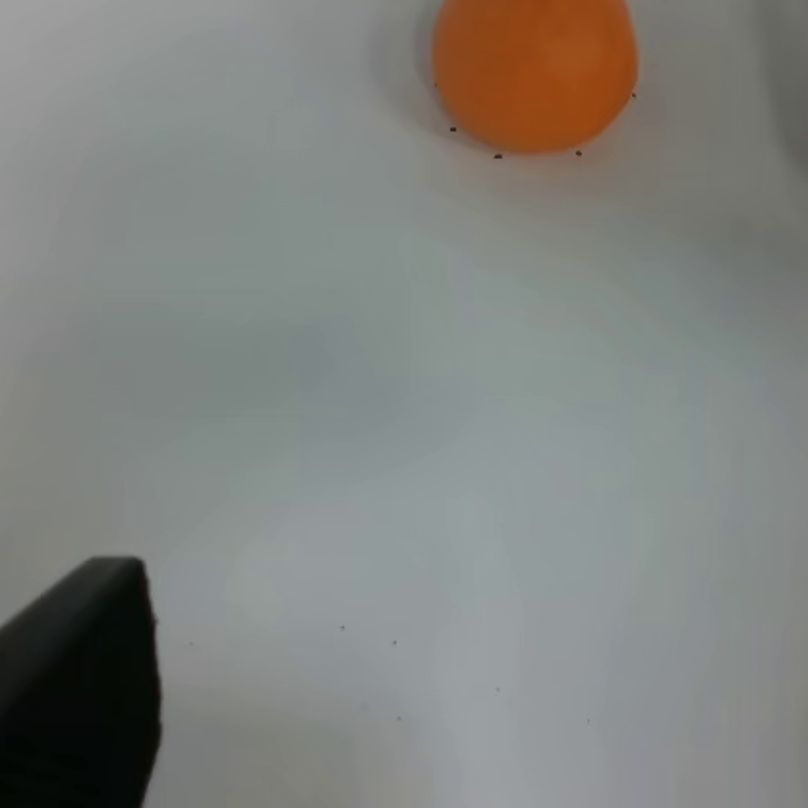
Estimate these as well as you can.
[request] how much do we translate the arm in the plane at right angles to the fingers to target the orange
[reply] Approximately 17 millimeters right and 11 millimeters up.
[request] Quick check: fingertips to the orange, along the approach axis, how far?
[reply] Looks like 349 millimeters.
